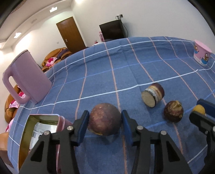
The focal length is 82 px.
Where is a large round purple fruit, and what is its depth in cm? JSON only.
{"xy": [104, 119], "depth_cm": 9.3}
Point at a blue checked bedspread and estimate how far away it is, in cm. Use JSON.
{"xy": [121, 66], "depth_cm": 23.8}
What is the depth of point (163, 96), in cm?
11.4
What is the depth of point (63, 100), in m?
0.208
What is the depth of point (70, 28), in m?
2.828
